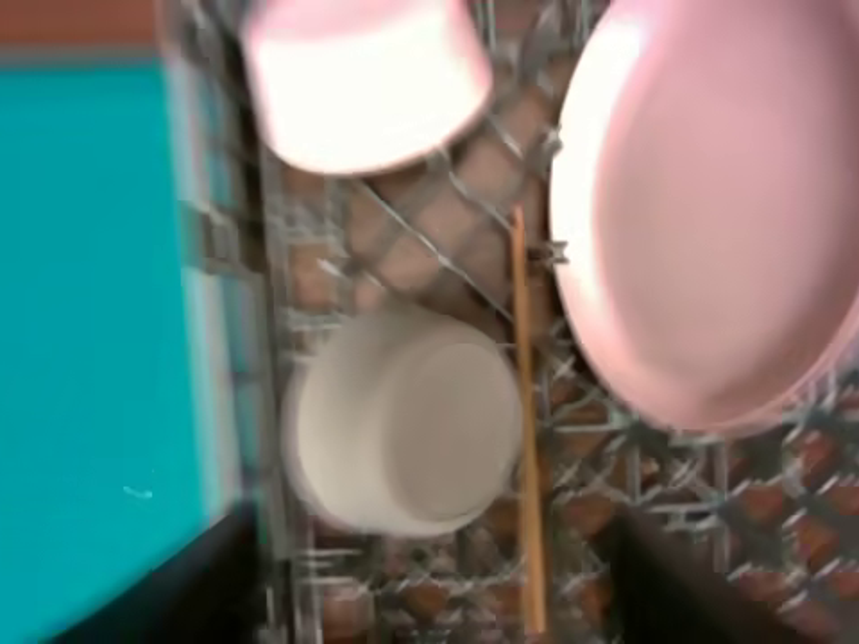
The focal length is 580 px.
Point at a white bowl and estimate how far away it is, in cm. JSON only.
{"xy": [405, 403], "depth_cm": 25.4}
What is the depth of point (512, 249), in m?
0.350
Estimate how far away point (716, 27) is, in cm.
21.4
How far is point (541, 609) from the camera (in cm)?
37.0
